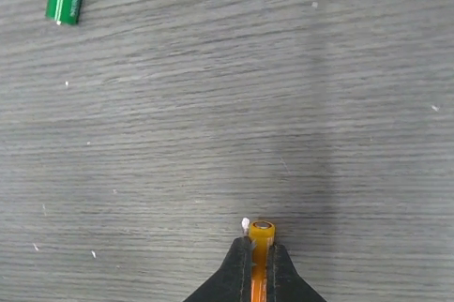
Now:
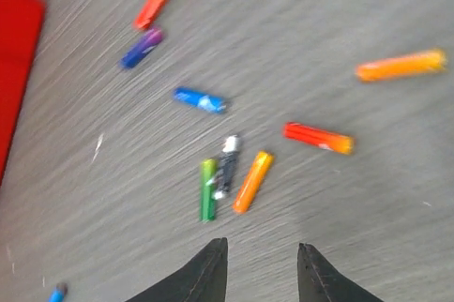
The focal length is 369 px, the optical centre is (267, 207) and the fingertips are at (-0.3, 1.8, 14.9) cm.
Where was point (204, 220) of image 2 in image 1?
[57, 21]
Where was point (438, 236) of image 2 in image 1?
[429, 164]
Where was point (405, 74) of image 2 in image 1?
out of view
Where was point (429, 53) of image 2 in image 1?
out of view
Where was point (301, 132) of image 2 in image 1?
out of view
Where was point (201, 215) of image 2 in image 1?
[50, 8]
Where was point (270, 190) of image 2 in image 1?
[188, 2]
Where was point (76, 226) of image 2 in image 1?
out of view
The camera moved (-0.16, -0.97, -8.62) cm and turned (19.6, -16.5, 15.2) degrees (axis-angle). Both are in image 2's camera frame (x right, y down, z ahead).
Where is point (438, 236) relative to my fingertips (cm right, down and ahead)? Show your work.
Match in image 1: (429, 164)
Lens distortion: small
Without the rotation = (429, 164) rotated by (-19.6, 16.5, -15.2) degrees = (574, 229)
Shift in x = 574 − 438 = 136 px
Pixels from centre = 574 − 267 = 307 px
Depth = (focal length × move right − pixels from centre × move ahead) ÷ shift = (369 × (-0.16) − 307 × (-8.62)) ÷ 136 = (-59.04 − (-2646.34)) ÷ 136 = 2587.3 ÷ 136 = 19.0 cm
Right of the camera = (x − centre x) × depth ÷ focal length = (438 − 267) × 19.0 ÷ 369 = 8.8 cm
Down from the camera = (y − centre y) × depth ÷ focal length = (236 − 207) × 19.0 ÷ 369 = 1.5 cm
From the fingertips = (right, down, depth) − fingertips = (8.8, 1.5, 19.0) − (-0.3, 1.8, 14.9) = (9.1, -0.3, 4.1) cm
Is that point where the fingertips would close? no
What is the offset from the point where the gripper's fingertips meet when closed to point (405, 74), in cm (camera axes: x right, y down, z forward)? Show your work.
Match in image 1: out of view, so can't triangulate
Estimated depth ≈ 19.1 cm
Right of the camera = (x − centre x) × depth ÷ focal length = (405 − 267) × 19.1 ÷ 369 = 7.1 cm
Down from the camera = (y − centre y) × depth ÷ focal length = (74 − 207) × 19.1 ÷ 369 = -6.9 cm
From the fingertips = (right, down, depth) − fingertips = (7.1, -6.9, 19.1) − (-0.3, 1.8, 14.9) = (7.4, -8.7, 4.2) cm
Is that point where the fingertips would close? no
